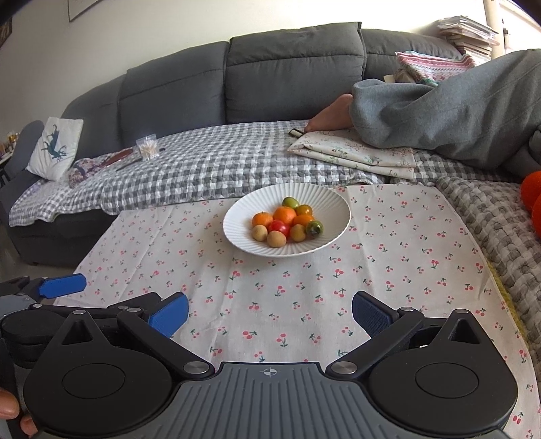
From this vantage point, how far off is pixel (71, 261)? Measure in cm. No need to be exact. 83 cm.
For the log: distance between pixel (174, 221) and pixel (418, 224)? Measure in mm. 496 mm.
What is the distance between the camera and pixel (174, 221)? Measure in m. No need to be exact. 0.53 m.
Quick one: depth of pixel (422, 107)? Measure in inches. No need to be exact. 17 in.
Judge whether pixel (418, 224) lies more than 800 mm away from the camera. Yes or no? No.
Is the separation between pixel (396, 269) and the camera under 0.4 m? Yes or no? Yes.
